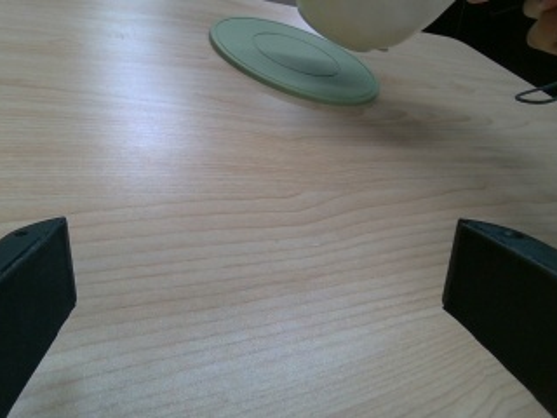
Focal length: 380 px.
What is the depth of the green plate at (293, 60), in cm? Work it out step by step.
True span ≈ 15.4 cm
Opposite edges: (211, 29), (377, 93)
Apparent span = √((377 - 211)² + (93 - 29)²) = 178 px
Depth = focal length · true span / apparent span = 380 · 15.4 / 178 = 32.9 cm
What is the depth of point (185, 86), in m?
0.253
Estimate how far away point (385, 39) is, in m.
0.269
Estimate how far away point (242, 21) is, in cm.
36.5
